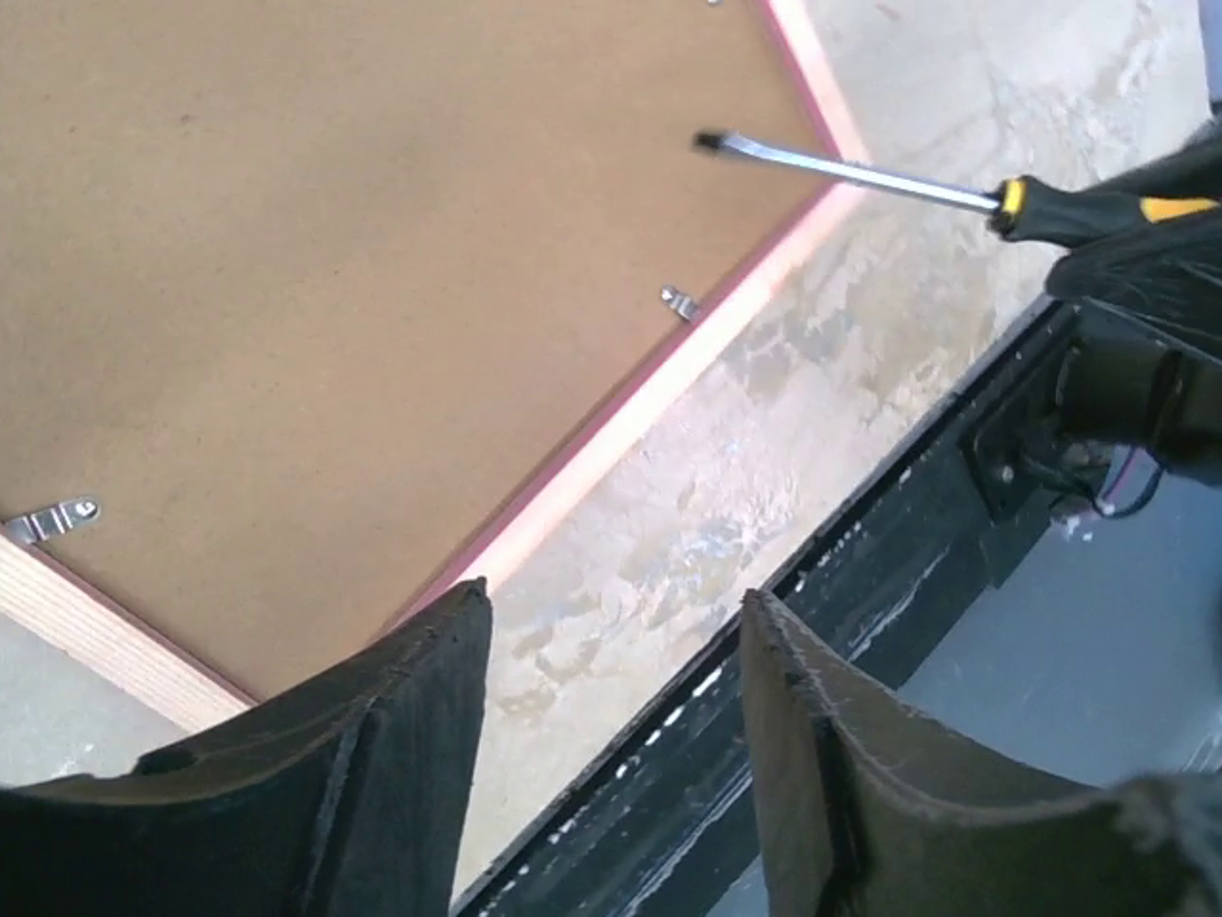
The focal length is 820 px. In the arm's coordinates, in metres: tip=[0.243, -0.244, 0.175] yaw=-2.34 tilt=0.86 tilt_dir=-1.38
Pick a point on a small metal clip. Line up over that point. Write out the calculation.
Small metal clip: pixel (37, 526)
Spot straight below the gripper: (373, 466)
Error right in the picture: about -0.093 m
Error up in the picture: about -0.008 m
Picture right, in the arm's axes = (cos(yaw), sin(yaw)) = (cos(-2.34), sin(-2.34)) = (-0.696, -0.718)
Picture up, in the arm's axes = (-sin(yaw), cos(yaw)) = (0.718, -0.696)
Move = error right * picture right + error up * picture up = -0.093 * (-0.696, -0.718) + (-0.008) * (0.718, -0.696) = (0.059, 0.072) m
New position = tip + move = (0.243, -0.244) + (0.059, 0.072) = (0.302, -0.172) m
Distance to move = sqrt(0.059^2 + 0.072^2) = 0.093 m
Lined up to begin with (within 0.02 m)? 0.093 >= 0.02, so no
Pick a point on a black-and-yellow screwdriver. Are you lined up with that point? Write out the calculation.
Black-and-yellow screwdriver: pixel (1037, 214)
Spot straight below the gripper: (373, 466)
Error right in the picture: about 0.165 m
Error up in the picture: about 0.082 m
Picture right, in the arm's axes = (cos(yaw), sin(yaw)) = (cos(-2.34), sin(-2.34)) = (-0.696, -0.718)
Picture up, in the arm's axes = (-sin(yaw), cos(yaw)) = (0.718, -0.696)
Move = error right * picture right + error up * picture up = 0.165 * (-0.696, -0.718) + 0.082 * (0.718, -0.696) = (-0.056, -0.176) m
New position = tip + move = (0.243, -0.244) + (-0.056, -0.176) = (0.187, -0.420) m
Distance to move = sqrt((-0.056)^2 + (-0.176)^2) = 0.185 m
Lined up (within 0.02 m)? 0.185 >= 0.02, so no
